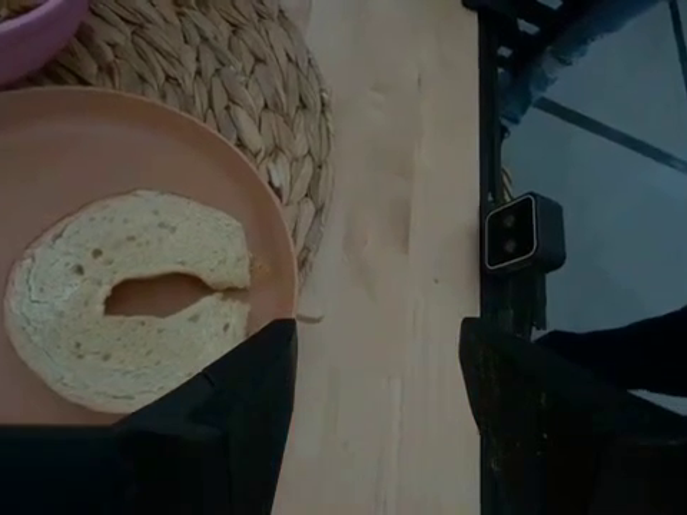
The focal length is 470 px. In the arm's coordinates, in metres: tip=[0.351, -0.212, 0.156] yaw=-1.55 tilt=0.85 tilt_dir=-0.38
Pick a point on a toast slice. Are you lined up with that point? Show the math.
Toast slice: pixel (128, 315)
Where the gripper would land if lowered vertically: (245, 409)
Gap right in the image ≈ -0.061 m
Gap up in the image ≈ 0.034 m
Image right, in the arm's axes = (cos(yaw), sin(yaw)) = (cos(-1.55), sin(-1.55)) = (0.021, -1.000)
Image up, in the arm's axes = (-sin(yaw), cos(yaw)) = (1.000, 0.021)
Move = gap right · image right + gap up · image up = -0.061 · (0.021, -1.000) + 0.034 · (1.000, 0.021) = (0.033, 0.062) m
Target = tip + move = (0.351, -0.212) + (0.033, 0.062) = (0.384, -0.150) m
Length of the move = √(0.033² + 0.062²) = 0.070 m
Lined up (within 0.02 m)? 0.070 ≥ 0.02, so no
